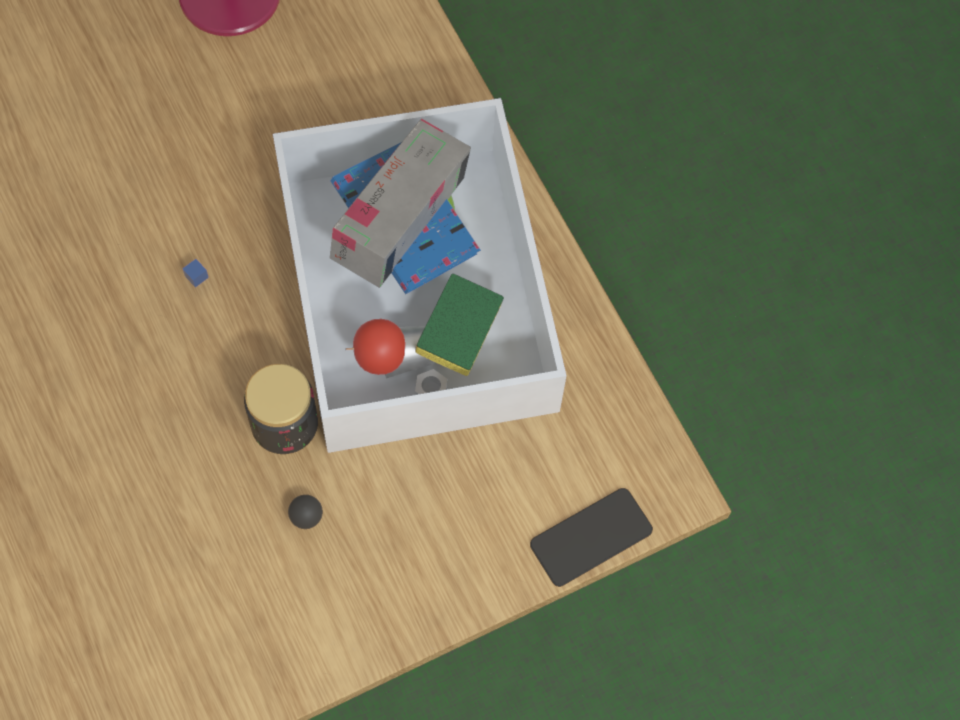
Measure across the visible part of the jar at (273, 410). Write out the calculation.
Physical span ≈ 8.2 cm
Opposite edges: (248, 417), (314, 400)
Span in the image = √((314 − 248)² + (417 − 400)²) = 68 px
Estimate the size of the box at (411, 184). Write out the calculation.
Physical span ≈ 21.7 cm
Opposite edges: (348, 268), (450, 135)
Span in the image = √((450 − 348)² + (268 − 135)²) = 168 px
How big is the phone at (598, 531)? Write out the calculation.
Physical span ≈ 14.4 cm
Opposite edges: (541, 565), (640, 508)
Span in the image = √((640 − 541)² + (565 − 508)²) = 114 px
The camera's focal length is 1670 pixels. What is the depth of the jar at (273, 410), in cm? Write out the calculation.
Distance from the camera = focal length × physical span ÷ span in the image = 1670 × 8.2 ÷ 68 = 201.4 cm
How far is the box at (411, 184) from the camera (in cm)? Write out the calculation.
Distance from the camera = focal length × physical span ÷ span in the image = 1670 × 21.7 ÷ 168 = 215.7 cm
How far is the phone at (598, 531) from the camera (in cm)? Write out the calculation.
Distance from the camera = focal length × physical span ÷ span in the image = 1670 × 14.4 ÷ 114 = 210.9 cm
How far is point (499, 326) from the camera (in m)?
2.186
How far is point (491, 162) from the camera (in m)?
2.283
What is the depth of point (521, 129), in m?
3.336
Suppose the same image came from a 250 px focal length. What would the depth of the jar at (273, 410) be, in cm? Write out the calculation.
Distance from the camera = focal length × physical span ÷ span in the image = 250 × 8.2 ÷ 68 = 30.1 cm
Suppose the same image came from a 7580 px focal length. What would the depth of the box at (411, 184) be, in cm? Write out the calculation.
Distance from the camera = focal length × physical span ÷ span in the image = 7580 × 21.7 ÷ 168 = 979.1 cm
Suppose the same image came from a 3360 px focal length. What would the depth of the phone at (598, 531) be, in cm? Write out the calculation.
Distance from the camera = focal length × physical span ÷ span in the image = 3360 × 14.4 ÷ 114 = 424.4 cm
